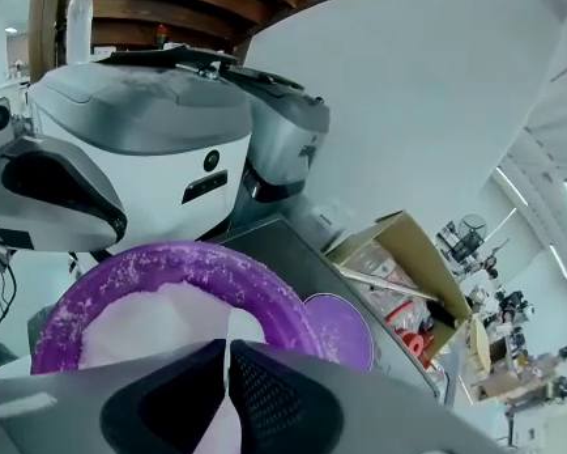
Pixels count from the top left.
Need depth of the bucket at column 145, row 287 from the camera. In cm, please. ~12.1cm.
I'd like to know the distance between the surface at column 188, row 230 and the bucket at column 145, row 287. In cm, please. ~38.3cm.
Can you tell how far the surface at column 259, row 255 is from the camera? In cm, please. ~36.5cm.
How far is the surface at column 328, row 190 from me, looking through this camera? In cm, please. ~135.8cm.
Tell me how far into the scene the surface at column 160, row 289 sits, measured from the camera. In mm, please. ~131mm.
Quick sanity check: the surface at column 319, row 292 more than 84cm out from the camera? No.
